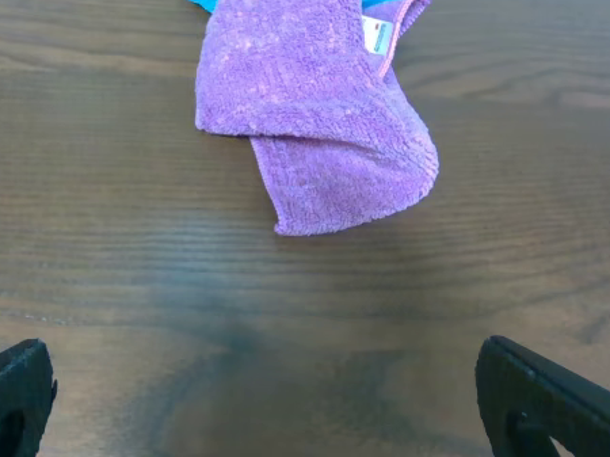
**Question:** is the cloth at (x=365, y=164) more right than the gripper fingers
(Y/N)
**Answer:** Y

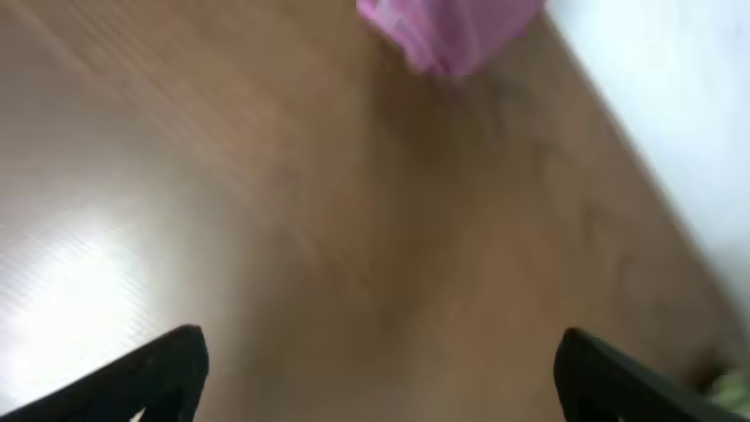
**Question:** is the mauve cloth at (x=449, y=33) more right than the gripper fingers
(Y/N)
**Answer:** Y

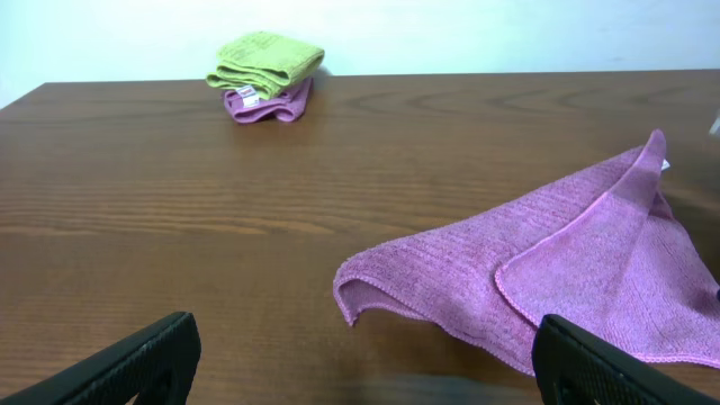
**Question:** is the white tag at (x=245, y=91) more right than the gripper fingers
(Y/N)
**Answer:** N

